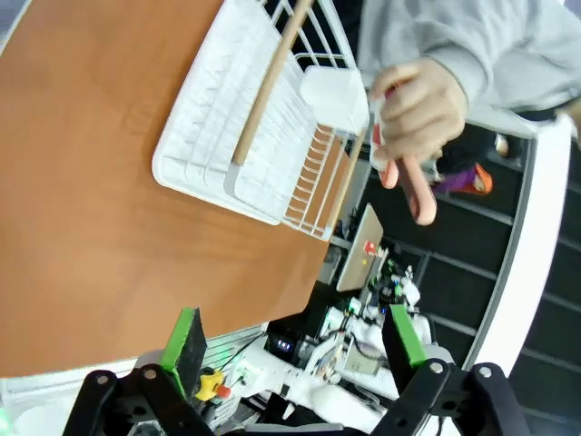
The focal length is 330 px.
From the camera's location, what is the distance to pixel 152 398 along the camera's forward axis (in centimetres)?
9.0

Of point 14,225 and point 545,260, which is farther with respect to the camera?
point 545,260

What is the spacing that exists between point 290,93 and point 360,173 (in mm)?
4401

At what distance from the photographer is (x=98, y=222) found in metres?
0.34

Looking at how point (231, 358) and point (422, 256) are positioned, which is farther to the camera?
point (422, 256)

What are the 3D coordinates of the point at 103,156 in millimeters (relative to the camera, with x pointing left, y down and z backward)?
(208, -74, -321)

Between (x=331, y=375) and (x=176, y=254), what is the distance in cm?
294.0

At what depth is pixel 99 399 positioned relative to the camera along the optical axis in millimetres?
86

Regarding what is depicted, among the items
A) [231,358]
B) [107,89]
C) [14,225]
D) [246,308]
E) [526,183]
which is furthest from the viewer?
[526,183]

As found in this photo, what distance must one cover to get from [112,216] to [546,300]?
5326 millimetres

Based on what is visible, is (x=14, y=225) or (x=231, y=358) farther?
(x=231, y=358)

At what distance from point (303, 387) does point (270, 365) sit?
13.5cm

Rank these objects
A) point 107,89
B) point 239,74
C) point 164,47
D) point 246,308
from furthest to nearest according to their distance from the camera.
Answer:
point 246,308
point 239,74
point 164,47
point 107,89

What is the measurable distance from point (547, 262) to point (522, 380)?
180.2 centimetres

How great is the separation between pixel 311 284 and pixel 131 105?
3.292 ft

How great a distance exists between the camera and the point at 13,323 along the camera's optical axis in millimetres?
255

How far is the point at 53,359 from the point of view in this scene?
31.4 centimetres

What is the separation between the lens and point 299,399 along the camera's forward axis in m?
0.99

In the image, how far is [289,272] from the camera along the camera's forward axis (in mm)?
969

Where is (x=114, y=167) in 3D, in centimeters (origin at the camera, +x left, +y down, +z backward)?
(20.3, -6.4, -34.0)

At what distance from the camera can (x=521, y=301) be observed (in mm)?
3853

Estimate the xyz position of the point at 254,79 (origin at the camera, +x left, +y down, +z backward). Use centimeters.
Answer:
(6.1, -24.3, -52.1)

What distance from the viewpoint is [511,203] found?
4270mm
